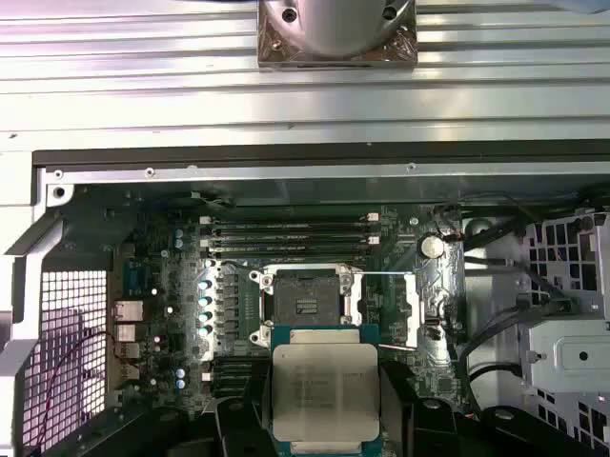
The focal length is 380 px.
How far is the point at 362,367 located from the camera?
153 millimetres

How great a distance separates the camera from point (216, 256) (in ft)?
1.123

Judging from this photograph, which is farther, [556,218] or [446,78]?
[446,78]

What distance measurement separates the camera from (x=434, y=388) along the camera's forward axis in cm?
33.4

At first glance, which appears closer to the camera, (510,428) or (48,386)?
(510,428)

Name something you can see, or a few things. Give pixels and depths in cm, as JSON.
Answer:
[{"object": "cpu", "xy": [324, 388], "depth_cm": 15.2}]

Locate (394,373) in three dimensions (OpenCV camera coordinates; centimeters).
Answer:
(3.4, 5.3, 14.1)

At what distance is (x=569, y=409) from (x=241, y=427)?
0.312 m

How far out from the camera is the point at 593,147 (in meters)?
0.197

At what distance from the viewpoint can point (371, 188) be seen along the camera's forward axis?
0.282 metres

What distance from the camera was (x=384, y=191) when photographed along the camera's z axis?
11.86 inches

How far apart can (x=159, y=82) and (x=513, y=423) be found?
0.405m

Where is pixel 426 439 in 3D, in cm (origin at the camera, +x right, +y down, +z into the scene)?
(3.2, 5.3, 9.5)

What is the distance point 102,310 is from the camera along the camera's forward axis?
30.3 cm

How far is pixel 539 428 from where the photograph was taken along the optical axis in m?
0.099

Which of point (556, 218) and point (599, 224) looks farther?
point (556, 218)

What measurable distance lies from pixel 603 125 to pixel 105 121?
0.498 metres

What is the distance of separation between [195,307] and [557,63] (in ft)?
1.401
